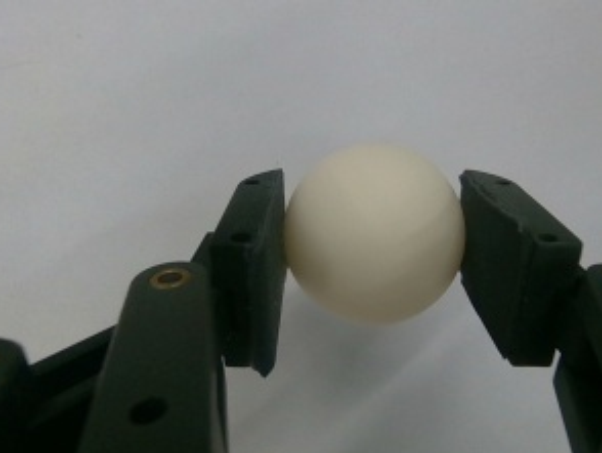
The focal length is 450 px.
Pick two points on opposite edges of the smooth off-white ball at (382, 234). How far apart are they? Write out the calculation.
Actual size ≈ 4.3 cm
Edge pixels: (285, 234), (463, 234)
Size in the image = 463 - 285 = 178 px
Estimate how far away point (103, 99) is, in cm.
16.4
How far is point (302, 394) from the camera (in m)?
0.137
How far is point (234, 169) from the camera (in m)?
0.159
